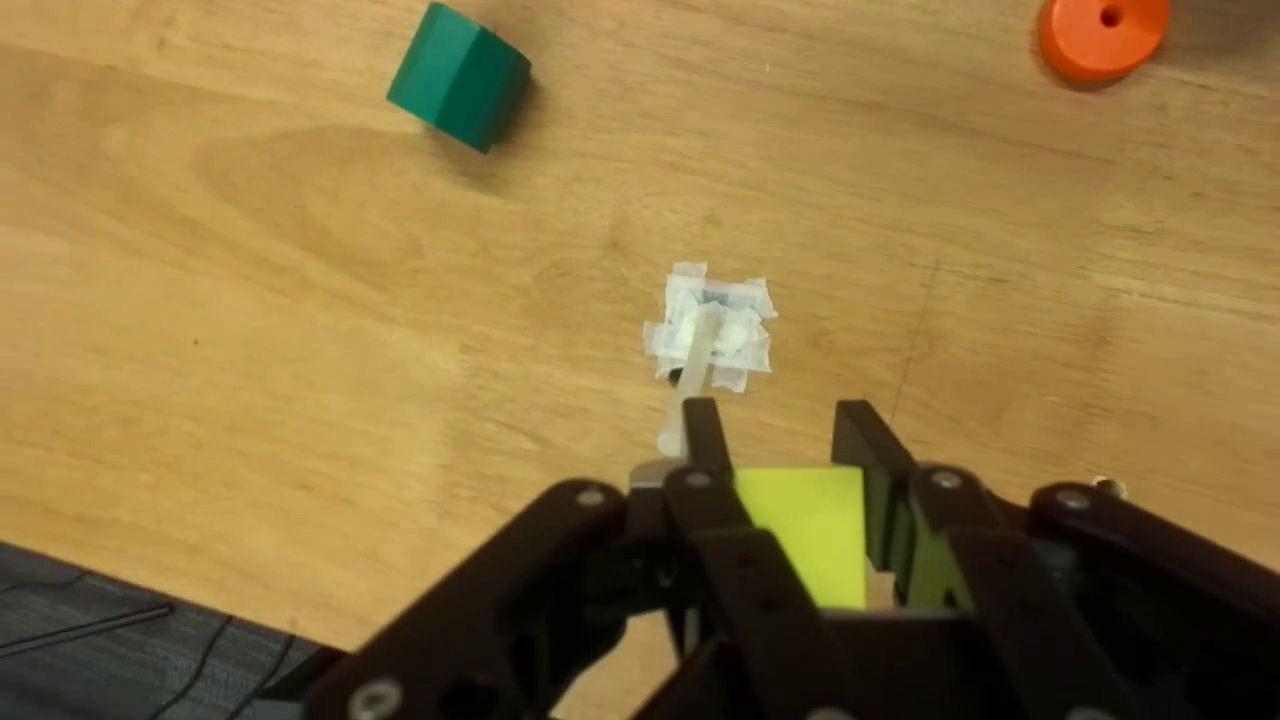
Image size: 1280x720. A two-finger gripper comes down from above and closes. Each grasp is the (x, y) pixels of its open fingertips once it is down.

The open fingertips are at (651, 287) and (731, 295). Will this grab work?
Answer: No

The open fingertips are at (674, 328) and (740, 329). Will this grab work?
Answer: Yes

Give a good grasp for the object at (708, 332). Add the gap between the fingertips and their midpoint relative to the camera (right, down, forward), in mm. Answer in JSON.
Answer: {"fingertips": [[665, 338], [750, 340]], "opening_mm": 32, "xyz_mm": [24, -9, 273]}

